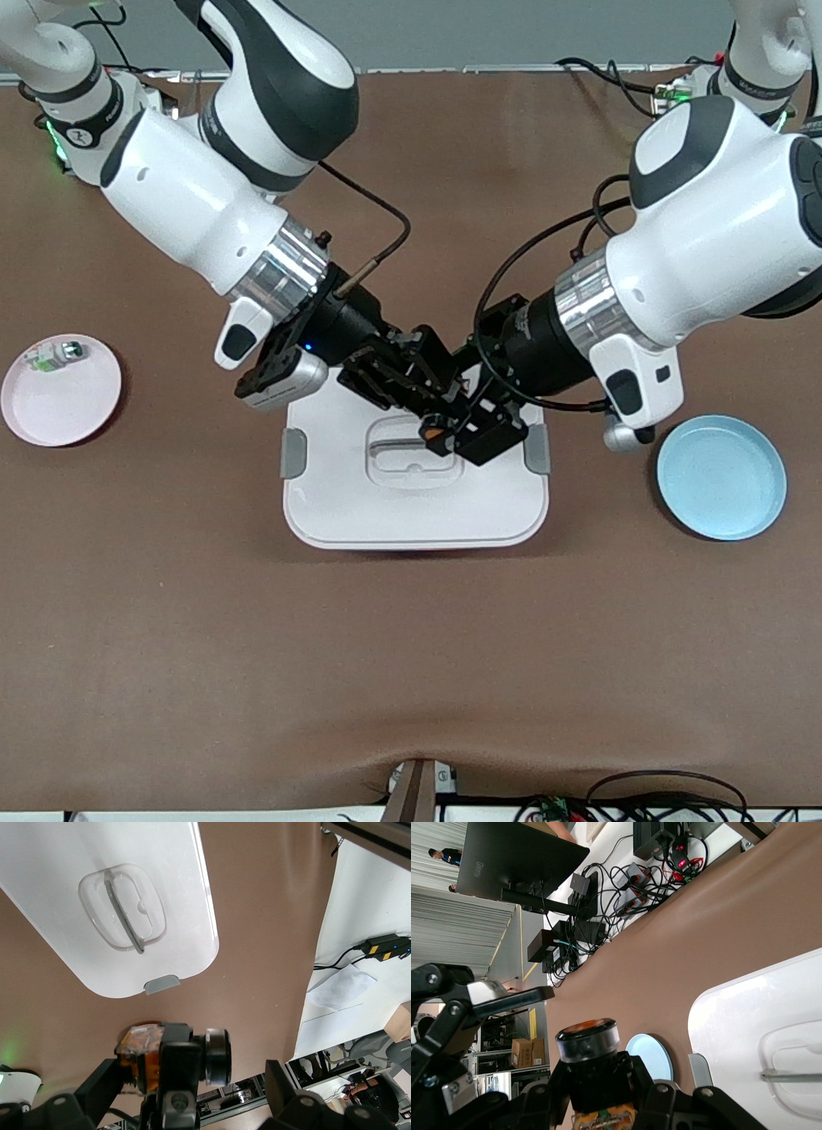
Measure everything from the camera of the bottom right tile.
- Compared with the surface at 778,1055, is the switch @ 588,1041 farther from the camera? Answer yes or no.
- no
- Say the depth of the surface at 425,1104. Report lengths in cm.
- Depth: 18.4 cm.
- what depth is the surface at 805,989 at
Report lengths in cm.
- Maybe 26.6 cm.
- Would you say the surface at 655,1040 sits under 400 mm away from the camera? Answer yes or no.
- no
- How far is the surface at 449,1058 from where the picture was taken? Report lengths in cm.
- Close to 20.1 cm.
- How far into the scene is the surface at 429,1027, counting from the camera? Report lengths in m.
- About 0.214 m.
